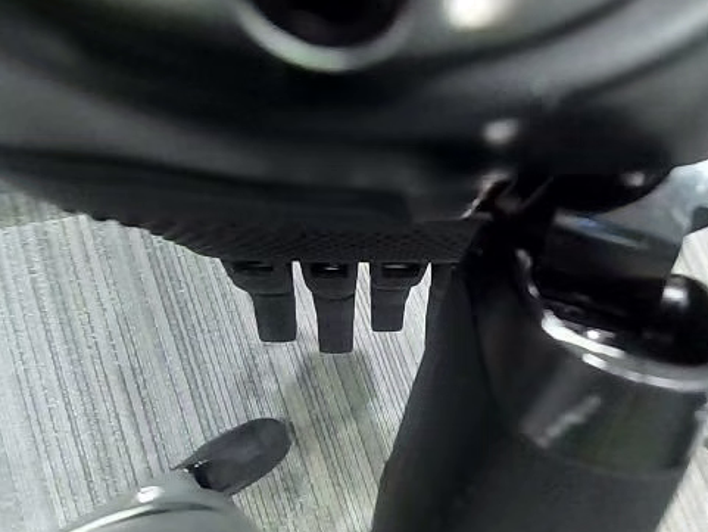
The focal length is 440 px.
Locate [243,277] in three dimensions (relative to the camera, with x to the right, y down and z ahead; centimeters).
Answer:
(-2.9, 0.3, 12.4)

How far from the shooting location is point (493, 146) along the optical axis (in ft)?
0.182

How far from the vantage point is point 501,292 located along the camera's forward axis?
65 millimetres

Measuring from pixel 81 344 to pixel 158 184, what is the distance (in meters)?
0.645

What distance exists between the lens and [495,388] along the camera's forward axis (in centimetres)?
6.3

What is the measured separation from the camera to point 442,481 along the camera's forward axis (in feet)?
0.237

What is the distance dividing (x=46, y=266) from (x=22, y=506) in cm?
29.4

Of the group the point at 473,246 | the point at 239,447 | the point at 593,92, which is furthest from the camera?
the point at 239,447

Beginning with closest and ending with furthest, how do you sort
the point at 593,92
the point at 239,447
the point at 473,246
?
1. the point at 593,92
2. the point at 473,246
3. the point at 239,447

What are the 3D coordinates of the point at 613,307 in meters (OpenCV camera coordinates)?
(0.039, 0.006, 0.065)

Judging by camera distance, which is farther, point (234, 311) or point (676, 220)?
point (234, 311)

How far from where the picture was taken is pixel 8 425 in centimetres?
56.6

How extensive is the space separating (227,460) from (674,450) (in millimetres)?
592

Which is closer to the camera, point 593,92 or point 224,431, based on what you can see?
point 593,92

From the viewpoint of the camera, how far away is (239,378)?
63.2 centimetres

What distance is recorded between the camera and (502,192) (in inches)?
2.51

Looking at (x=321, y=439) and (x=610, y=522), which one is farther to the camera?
(x=321, y=439)

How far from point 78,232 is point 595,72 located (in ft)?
2.390

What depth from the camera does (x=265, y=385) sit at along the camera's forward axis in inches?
25.03

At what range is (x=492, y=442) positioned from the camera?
64mm

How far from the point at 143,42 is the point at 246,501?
2.089 ft

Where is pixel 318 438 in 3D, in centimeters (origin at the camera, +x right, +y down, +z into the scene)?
(-5.0, 24.3, 62.4)

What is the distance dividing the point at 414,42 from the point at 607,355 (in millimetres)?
45
